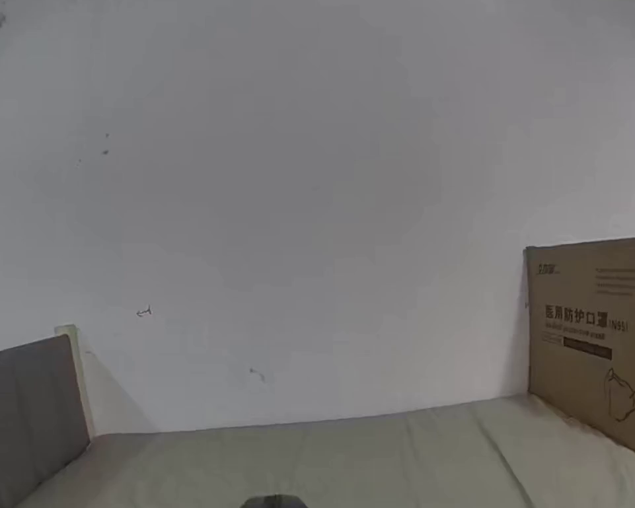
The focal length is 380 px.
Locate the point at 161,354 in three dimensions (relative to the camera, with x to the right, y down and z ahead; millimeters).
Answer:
(-477, 297, 1050)

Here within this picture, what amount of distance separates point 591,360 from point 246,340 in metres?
1.00

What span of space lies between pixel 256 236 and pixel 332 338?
0.38 meters

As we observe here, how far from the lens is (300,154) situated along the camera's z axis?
1.13m

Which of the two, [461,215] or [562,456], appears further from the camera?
[461,215]

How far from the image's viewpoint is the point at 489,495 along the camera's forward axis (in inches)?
22.23

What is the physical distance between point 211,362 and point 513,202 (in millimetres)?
1107

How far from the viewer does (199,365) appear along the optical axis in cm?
105.7

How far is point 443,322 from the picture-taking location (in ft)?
3.70

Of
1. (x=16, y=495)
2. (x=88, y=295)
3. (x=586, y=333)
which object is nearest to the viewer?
(x=16, y=495)

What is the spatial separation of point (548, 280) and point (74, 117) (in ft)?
5.38

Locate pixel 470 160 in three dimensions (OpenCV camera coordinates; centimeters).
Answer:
(49.5, -31.8, 116.4)

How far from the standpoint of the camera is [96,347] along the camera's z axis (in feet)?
3.39

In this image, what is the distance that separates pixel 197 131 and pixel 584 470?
135.3 centimetres

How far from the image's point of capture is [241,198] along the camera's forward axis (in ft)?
3.63

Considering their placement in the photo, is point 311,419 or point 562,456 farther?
point 311,419

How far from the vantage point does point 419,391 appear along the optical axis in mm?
1100

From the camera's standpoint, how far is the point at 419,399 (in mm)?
1098

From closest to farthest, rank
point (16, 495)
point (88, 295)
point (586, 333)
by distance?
point (16, 495), point (586, 333), point (88, 295)

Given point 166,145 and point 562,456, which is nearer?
point 562,456

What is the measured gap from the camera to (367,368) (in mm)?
1095

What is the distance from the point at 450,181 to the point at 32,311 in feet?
4.76

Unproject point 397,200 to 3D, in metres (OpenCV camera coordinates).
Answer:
(0.243, -0.168, 1.140)
